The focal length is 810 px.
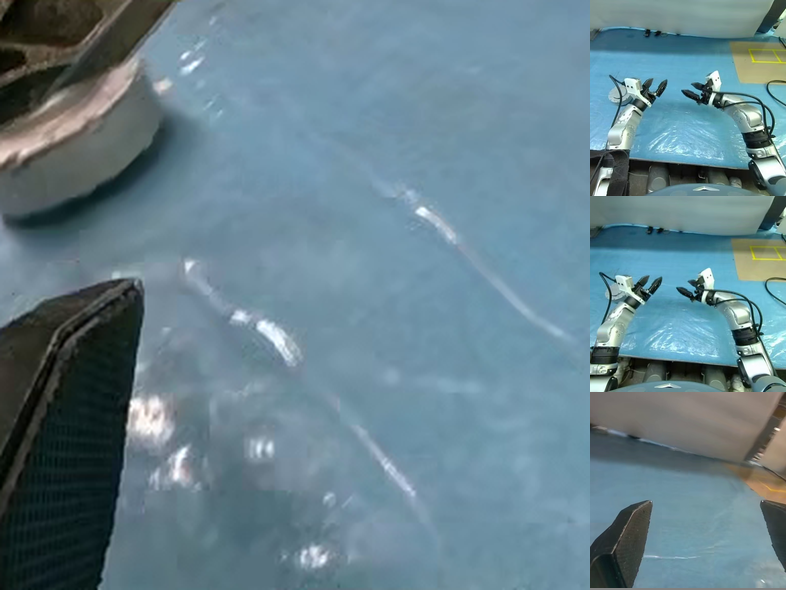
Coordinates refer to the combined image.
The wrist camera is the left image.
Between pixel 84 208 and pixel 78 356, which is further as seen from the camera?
pixel 84 208

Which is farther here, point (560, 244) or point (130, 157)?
point (130, 157)

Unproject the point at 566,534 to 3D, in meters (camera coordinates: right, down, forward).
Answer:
(0.057, 0.050, 0.173)

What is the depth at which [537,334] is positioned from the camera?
211mm

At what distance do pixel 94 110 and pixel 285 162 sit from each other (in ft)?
0.271

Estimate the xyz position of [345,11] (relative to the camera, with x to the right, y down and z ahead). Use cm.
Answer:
(2.5, -13.9, 38.6)

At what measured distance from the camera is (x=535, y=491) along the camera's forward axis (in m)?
0.182

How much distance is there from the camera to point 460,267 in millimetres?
238

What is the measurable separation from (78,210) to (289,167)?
0.101 m

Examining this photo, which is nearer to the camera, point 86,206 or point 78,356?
point 78,356

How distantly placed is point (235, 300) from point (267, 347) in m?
0.027

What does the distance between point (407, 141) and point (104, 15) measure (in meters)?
0.180

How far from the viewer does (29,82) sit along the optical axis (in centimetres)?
12.4

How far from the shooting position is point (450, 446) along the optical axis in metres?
0.198

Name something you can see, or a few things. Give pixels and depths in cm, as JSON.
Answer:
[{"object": "motor housing", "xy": [70, 155], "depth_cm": 32.6}]

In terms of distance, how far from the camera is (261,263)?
0.274 m

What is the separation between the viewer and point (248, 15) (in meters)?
0.426

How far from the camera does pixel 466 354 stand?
215 mm
